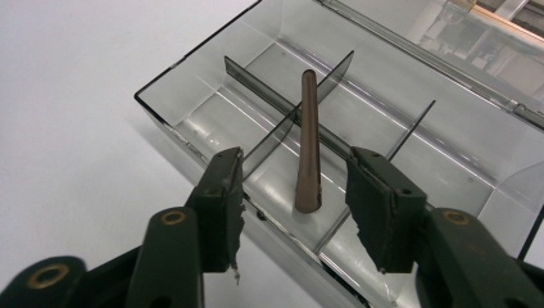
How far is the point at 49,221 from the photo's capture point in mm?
162

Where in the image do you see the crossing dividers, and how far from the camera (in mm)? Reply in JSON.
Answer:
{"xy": [289, 109], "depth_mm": 176}

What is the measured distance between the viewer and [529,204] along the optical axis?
0.436 ft

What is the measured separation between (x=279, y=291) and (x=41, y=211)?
14.7 centimetres

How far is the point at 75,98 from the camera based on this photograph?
196mm

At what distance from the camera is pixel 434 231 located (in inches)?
2.53

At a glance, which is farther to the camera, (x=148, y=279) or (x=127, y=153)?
(x=127, y=153)

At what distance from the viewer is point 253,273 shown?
5.94 inches

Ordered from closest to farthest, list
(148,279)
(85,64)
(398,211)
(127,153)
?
(148,279)
(398,211)
(127,153)
(85,64)

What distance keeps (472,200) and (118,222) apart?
0.692 feet

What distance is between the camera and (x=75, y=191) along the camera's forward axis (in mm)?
169

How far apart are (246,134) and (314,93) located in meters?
0.05

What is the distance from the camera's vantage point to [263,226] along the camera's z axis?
16.1cm

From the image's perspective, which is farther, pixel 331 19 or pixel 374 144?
pixel 331 19

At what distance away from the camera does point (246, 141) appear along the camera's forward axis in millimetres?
181

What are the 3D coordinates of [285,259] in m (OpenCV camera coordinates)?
(0.008, 0.059, 0.154)

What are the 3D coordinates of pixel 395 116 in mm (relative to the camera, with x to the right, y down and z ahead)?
(85, -26, 190)

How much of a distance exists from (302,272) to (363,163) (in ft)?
0.28

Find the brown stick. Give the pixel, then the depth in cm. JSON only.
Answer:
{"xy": [307, 140], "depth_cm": 15.7}
